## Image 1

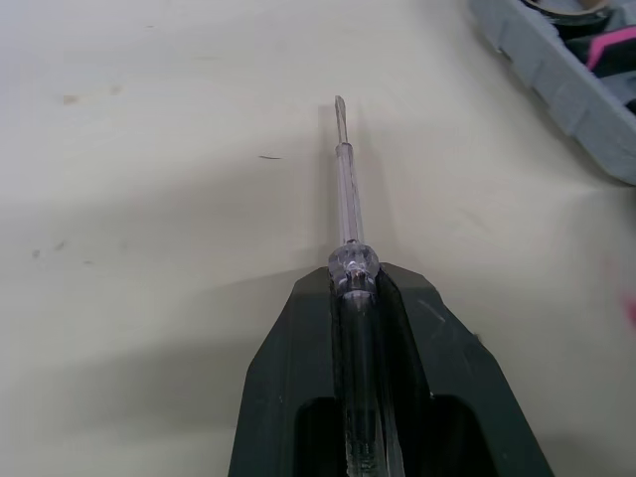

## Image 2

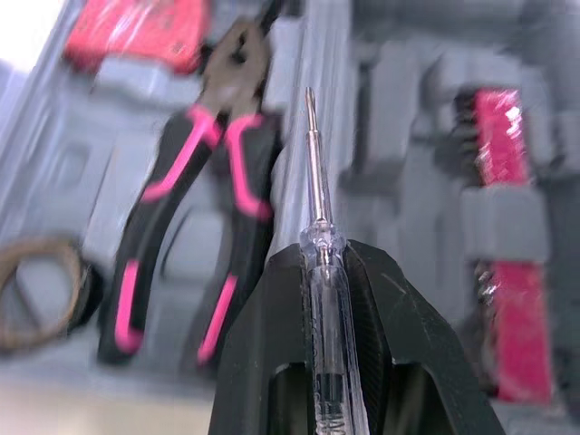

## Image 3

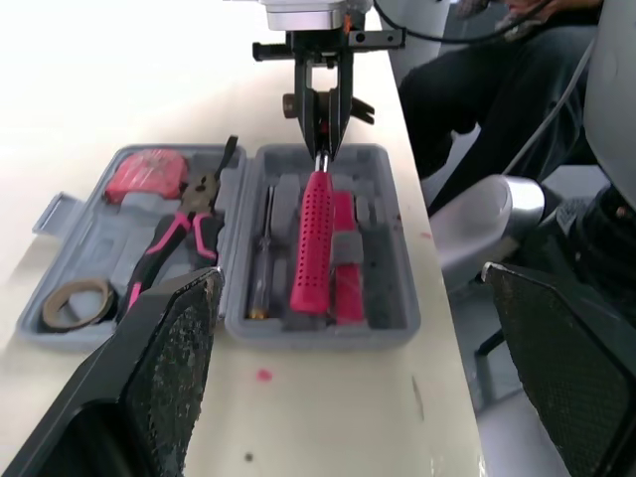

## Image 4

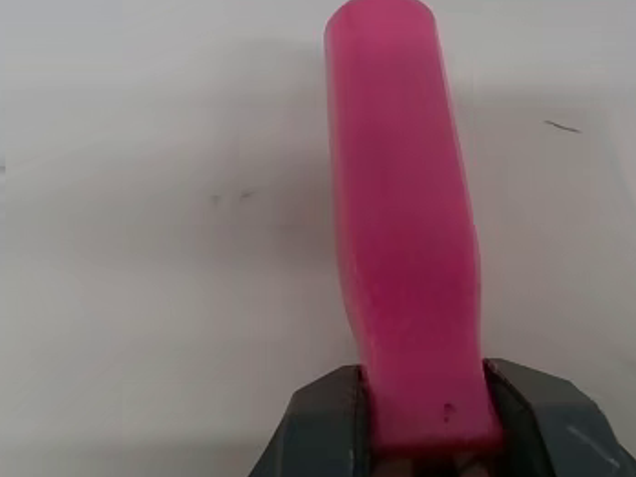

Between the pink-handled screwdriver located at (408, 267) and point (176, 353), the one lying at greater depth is point (176, 353).
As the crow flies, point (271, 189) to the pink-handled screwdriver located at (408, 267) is 2 inches.
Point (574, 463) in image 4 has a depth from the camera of 3 inches.
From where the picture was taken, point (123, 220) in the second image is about 5 inches away.
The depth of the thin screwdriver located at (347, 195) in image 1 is 5 inches.
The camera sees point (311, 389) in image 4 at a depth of 3 inches.
